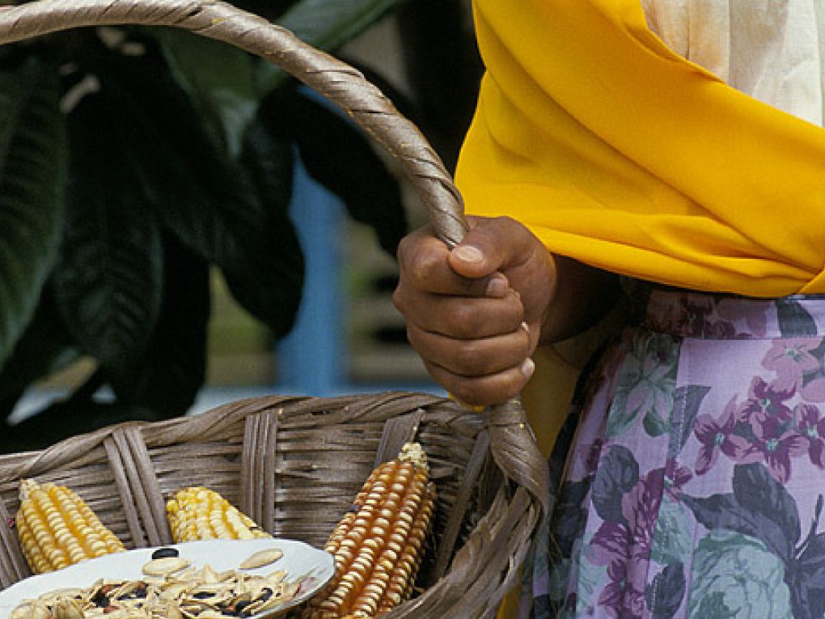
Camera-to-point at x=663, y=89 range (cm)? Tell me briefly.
Roughly 84.2 cm from the viewpoint.
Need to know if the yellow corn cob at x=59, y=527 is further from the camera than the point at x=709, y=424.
yes
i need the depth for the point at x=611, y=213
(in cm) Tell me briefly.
The depth is 85.7 cm.
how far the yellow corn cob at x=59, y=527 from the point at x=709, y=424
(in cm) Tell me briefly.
Straight line: 30.9 cm.
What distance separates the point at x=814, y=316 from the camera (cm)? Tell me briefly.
I'd say 84.4 cm.
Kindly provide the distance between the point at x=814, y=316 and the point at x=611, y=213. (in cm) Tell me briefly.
Close to 9.1 cm.
